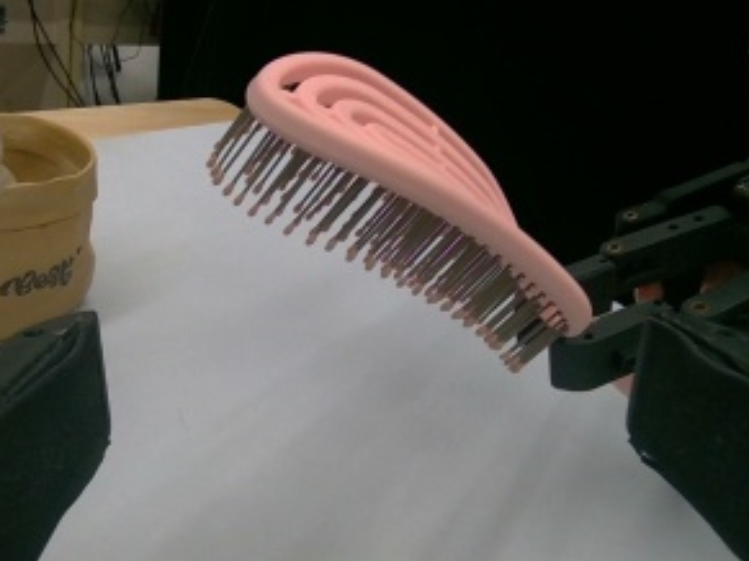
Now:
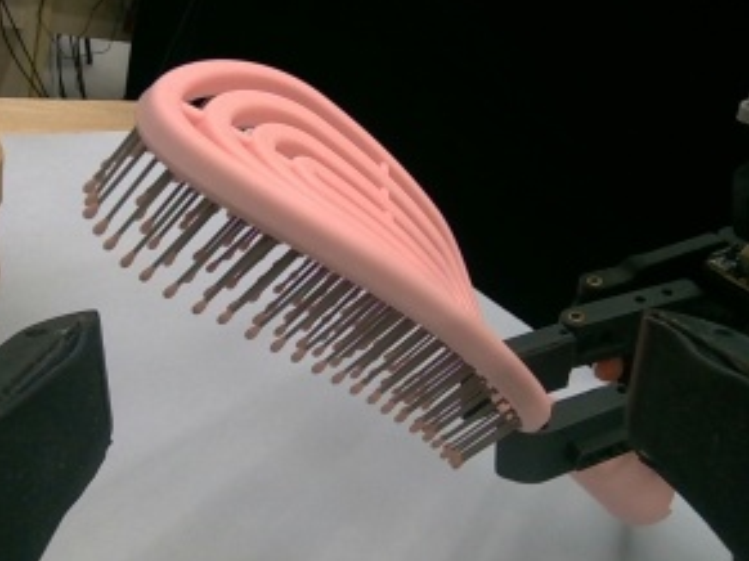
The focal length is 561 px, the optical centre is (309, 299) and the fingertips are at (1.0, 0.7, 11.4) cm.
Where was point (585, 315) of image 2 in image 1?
[623, 245]
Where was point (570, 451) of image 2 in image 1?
[615, 358]
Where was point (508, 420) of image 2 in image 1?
[556, 324]
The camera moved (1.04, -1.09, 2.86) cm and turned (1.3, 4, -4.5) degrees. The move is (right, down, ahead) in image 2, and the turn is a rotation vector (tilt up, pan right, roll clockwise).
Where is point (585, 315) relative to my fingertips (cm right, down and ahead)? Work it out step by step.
In image 1: (623, 245)
Lens distortion: small
With the camera's turn undone = (623, 245) rotated by (-1.3, -4, 4.5) degrees = (576, 282)
Shift in y = 282 - 315 = -33 px
Pixels from centre = 282 - 299 = -17 px
Depth = (focal length * move down - pixels from centre * move ahead) / shift = (561 * (-1.09) - (-17) * 2.86) / (-33) = (-611.49 - (-48.62)) / (-33) = -562.87 / (-33) = 17.1 cm
Right of the camera = (x - centre x) * depth / focal length = (585 - 309) * 17.1 / 561 = 8.4 cm
Down from the camera = (y - centre y) * depth / focal length = (315 - 299) * 17.1 / 561 = 0.5 cm
Offset = (right, down, depth) - fingertips = (8.4, 0.5, 17.1) - (1.0, 0.7, 11.4) = (7.4, -0.2, 5.7) cm
Would the fingertips close on that exact spot? no
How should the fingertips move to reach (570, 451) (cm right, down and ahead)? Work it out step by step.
In image 1: (615, 358)
Lens distortion: small
With the camera's turn undone = (615, 358) rotated by (-1.3, -4, 4.5) degrees = (561, 390)
Shift in y = 390 - 451 = -61 px
Pixels from centre = 390 - 299 = 91 px
Depth = (focal length * move down - pixels from centre * move ahead) / shift = (561 * (-1.09) - 91 * 2.86) / (-61) = (-611.49 - 260.26) / (-61) = -871.75 / (-61) = 14.3 cm
Right of the camera = (x - centre x) * depth / focal length = (570 - 309) * 14.3 / 561 = 6.7 cm
Down from the camera = (y - centre y) * depth / focal length = (451 - 299) * 14.3 / 561 = 3.9 cm
Offset = (right, down, depth) - fingertips = (6.7, 3.9, 14.3) - (1.0, 0.7, 11.4) = (5.7, 3.2, 2.9) cm
Would the fingertips close on that exact spot? no
